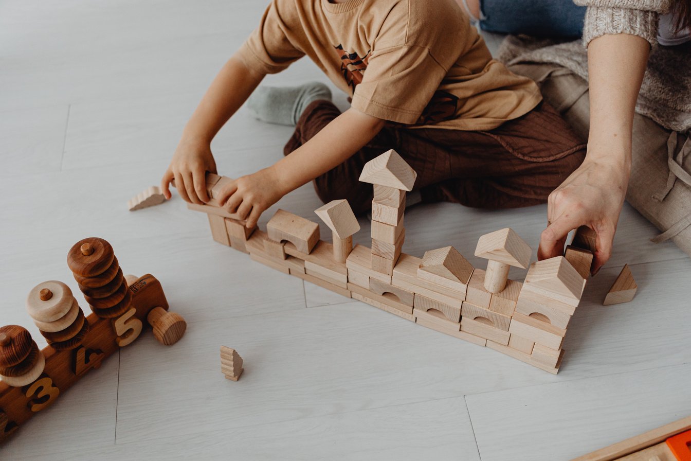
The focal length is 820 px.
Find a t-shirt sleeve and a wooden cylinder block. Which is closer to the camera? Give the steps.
T-shirt sleeve: pixel (398, 84), depth ~ 98.7 cm
Wooden cylinder block: pixel (49, 301), depth ~ 87.3 cm
Compare the depths: 87.3 < 98.7
Closer: wooden cylinder block
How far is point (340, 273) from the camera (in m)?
1.034
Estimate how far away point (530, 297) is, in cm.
91.0
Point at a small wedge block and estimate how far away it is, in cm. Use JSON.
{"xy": [446, 268], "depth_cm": 93.6}
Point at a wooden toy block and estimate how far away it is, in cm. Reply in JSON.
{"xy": [448, 330], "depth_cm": 101.0}
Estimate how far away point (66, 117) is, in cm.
135.7
